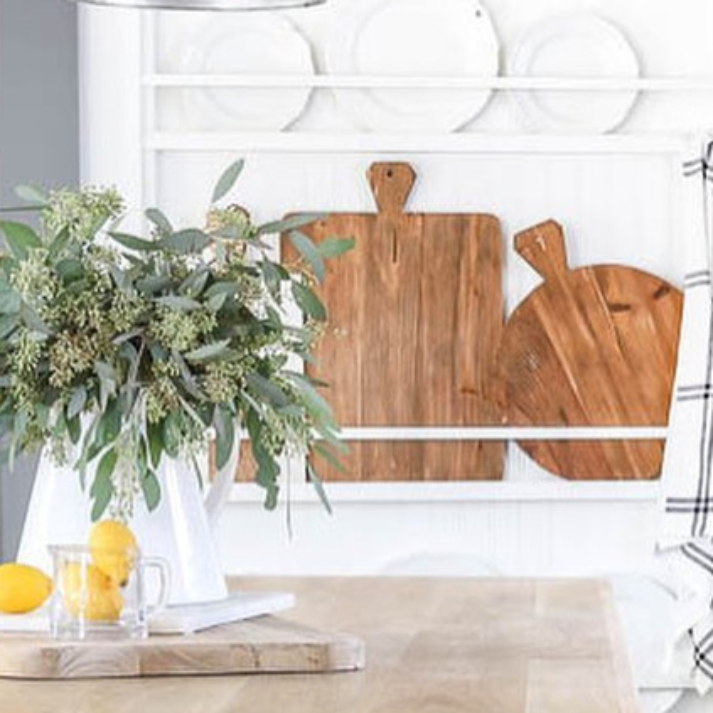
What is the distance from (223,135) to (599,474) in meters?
0.96

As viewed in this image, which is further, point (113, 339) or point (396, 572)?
point (396, 572)

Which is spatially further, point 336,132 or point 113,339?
point 336,132

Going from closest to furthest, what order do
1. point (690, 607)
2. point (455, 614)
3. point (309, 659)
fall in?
point (309, 659)
point (455, 614)
point (690, 607)

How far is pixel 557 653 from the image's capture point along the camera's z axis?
7.89ft

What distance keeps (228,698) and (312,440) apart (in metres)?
0.59

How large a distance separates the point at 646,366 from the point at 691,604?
47cm

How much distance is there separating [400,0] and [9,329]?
6.57ft

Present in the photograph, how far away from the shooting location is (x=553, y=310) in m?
4.32

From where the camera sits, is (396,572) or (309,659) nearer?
(309,659)

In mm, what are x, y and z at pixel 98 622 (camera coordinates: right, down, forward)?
(-276, 285, 2401)

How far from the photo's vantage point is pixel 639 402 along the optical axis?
434cm

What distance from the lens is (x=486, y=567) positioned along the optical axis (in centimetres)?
430

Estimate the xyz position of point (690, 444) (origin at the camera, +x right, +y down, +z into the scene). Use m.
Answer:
(0.62, 0.16, 4.22)

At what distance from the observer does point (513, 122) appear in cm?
435

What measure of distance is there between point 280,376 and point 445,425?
1743 millimetres

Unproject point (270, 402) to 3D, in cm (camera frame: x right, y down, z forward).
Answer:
(-10, 5, 256)

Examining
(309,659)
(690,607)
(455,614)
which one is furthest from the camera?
(690,607)

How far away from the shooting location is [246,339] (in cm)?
255

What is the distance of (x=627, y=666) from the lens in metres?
2.32

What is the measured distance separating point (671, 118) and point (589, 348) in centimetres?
46

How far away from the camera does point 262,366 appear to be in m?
2.56

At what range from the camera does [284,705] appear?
2.03 m
